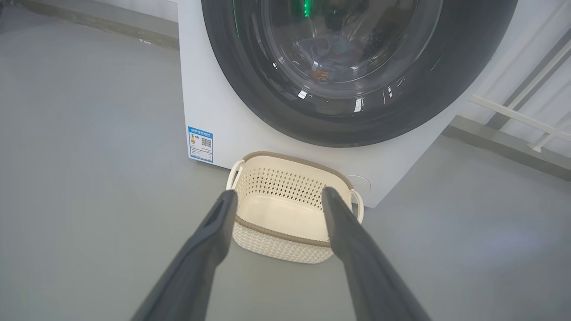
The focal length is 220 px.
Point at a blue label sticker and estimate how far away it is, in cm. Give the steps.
Position in the image: (200, 144)
Opposite edges: (188, 144), (213, 144)
Size in the image = 213 - 188 = 25 px
True size ≈ 7.0 cm
Depth = focal length × true size / size in the image = 220 × 7.0 / 25 = 61.6 cm
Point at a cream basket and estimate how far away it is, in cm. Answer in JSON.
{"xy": [280, 241], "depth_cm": 40.4}
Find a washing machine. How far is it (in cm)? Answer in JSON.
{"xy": [200, 98], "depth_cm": 48.8}
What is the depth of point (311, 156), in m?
0.554
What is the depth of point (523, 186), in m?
1.037
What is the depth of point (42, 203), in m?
0.439
